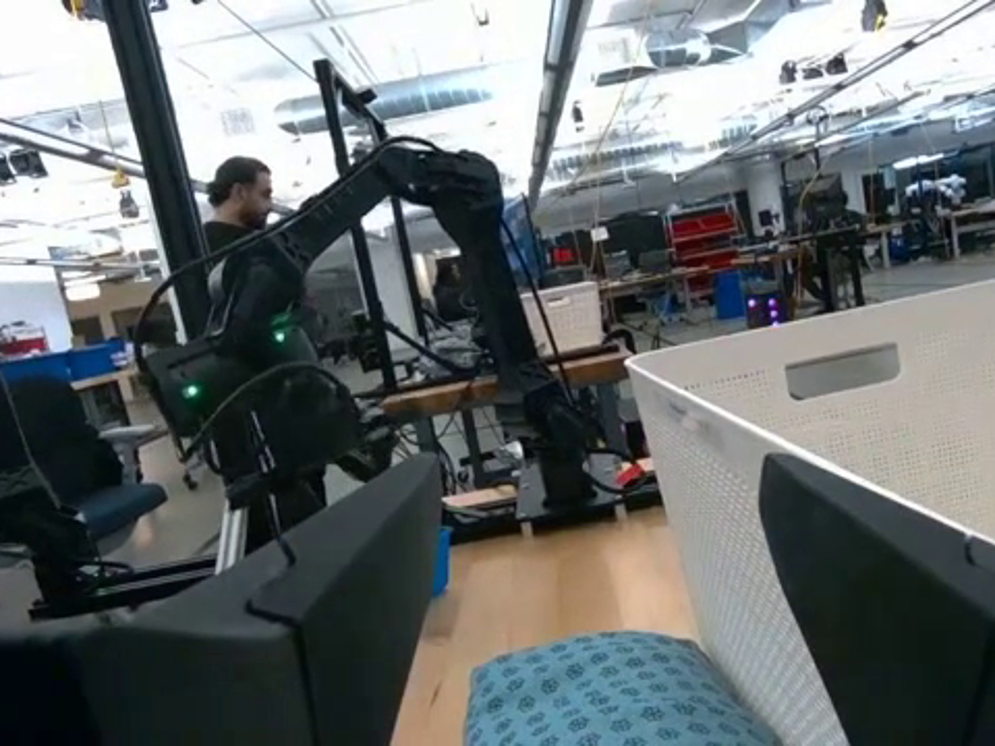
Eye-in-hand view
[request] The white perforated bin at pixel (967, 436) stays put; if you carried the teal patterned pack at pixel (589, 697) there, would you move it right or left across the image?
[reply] right
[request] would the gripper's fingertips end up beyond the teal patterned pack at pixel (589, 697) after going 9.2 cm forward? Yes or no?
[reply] no
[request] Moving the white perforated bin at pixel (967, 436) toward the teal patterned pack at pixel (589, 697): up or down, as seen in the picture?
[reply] down
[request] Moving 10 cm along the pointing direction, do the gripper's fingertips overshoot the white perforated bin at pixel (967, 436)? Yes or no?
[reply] no
